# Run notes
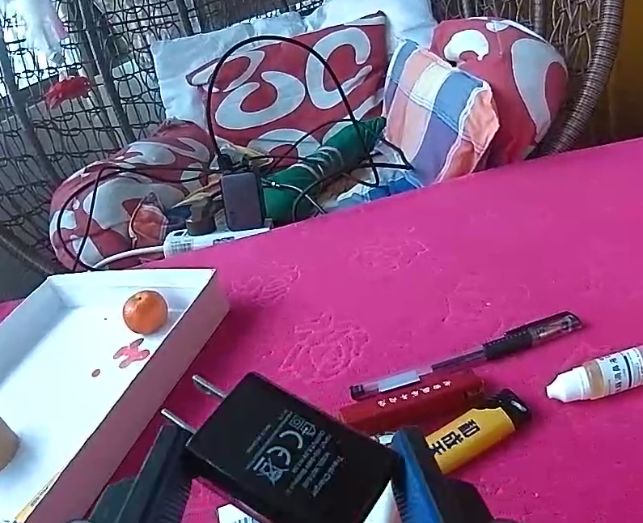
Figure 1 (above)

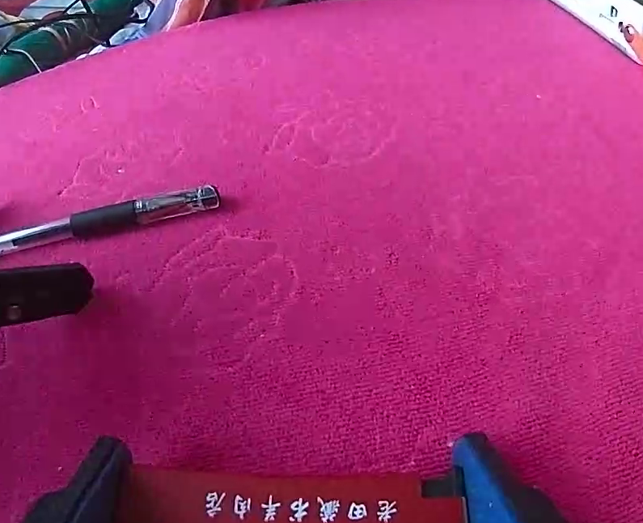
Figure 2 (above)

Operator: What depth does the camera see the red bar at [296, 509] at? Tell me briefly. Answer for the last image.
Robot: About 0.10m.
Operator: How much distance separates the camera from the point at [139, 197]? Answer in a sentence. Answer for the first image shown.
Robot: I'd say 0.63m.
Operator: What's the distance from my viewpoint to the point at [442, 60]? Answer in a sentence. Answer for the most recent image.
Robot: It's 0.27m away.
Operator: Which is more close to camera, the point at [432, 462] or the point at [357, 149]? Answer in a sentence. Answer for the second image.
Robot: The point at [432, 462] is nearer.
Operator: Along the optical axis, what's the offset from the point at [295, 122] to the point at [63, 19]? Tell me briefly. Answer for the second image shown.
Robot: By about 0.26m.
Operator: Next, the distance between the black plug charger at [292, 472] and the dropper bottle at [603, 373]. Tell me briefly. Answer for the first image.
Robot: 0.19m or so.
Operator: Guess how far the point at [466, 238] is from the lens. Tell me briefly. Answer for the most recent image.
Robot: 0.17m.
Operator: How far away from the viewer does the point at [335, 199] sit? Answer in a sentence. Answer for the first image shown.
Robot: It's roughly 0.61m from the lens.
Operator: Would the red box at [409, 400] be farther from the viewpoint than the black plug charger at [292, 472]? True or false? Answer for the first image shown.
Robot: True.
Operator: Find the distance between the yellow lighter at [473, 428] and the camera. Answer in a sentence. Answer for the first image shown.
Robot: The yellow lighter at [473, 428] sits about 0.23m away.
